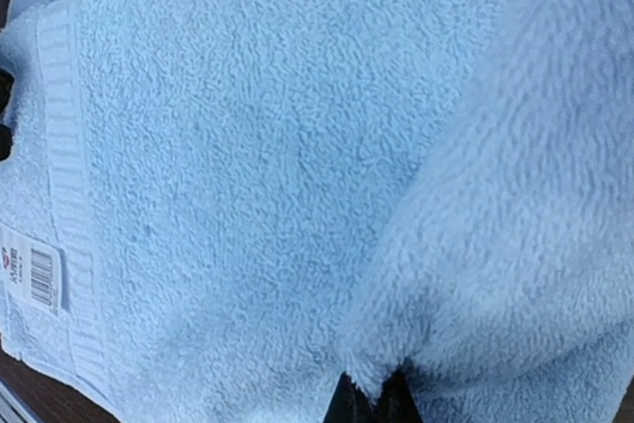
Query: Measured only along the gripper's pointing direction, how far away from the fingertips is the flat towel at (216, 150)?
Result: 3.7 centimeters
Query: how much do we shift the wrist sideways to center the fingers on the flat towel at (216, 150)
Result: Left 4.3 centimeters
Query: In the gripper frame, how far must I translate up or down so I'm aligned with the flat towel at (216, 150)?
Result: Up 4.9 centimeters
